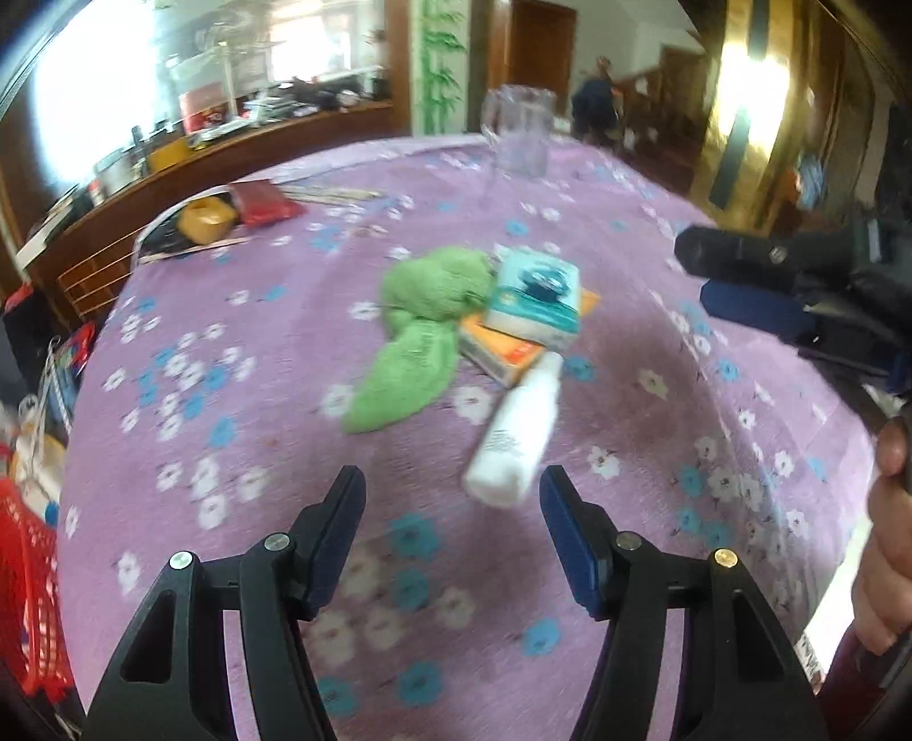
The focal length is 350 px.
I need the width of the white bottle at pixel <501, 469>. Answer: About 3.0cm.
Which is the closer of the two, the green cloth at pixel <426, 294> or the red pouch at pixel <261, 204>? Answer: The green cloth.
